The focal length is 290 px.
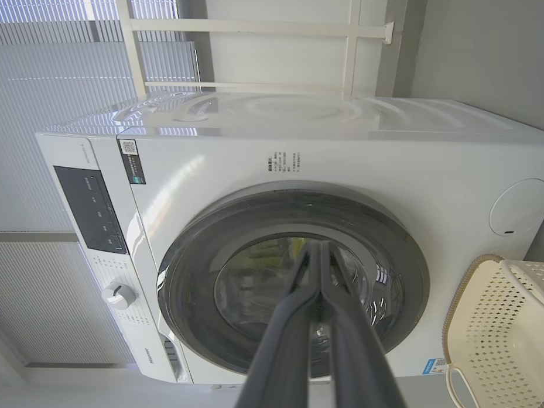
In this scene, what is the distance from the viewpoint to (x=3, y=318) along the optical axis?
181.4 centimetres

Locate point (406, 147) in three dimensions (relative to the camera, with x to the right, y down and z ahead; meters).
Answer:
(0.180, -0.077, 0.367)

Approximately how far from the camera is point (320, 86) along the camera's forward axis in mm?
1025

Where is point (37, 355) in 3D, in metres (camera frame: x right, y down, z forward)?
(-1.479, 0.963, 1.971)

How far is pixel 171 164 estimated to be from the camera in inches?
16.29

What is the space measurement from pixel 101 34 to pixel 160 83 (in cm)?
25.8

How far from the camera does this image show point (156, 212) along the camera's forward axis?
45.6 centimetres

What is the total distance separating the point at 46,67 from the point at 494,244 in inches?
58.89

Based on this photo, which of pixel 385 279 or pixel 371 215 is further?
pixel 385 279

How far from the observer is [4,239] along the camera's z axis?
4.978 ft

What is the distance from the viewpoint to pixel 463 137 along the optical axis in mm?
370

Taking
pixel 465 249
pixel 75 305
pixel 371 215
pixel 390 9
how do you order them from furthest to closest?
pixel 75 305 > pixel 390 9 > pixel 465 249 > pixel 371 215

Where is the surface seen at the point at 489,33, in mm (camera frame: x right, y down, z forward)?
(470, -372, 553)

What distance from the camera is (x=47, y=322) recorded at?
179.8 cm

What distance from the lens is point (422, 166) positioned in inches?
14.93

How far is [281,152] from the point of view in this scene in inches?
15.30

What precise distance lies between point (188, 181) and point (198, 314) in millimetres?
243

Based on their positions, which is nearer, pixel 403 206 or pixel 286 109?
pixel 403 206

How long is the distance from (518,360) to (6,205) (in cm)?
196.7

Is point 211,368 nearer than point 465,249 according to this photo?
No

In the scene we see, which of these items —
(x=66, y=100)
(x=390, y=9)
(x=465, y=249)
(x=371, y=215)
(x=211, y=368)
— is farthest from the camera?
(x=66, y=100)

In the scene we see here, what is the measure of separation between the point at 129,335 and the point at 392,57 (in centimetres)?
103.7

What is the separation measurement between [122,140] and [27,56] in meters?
1.09
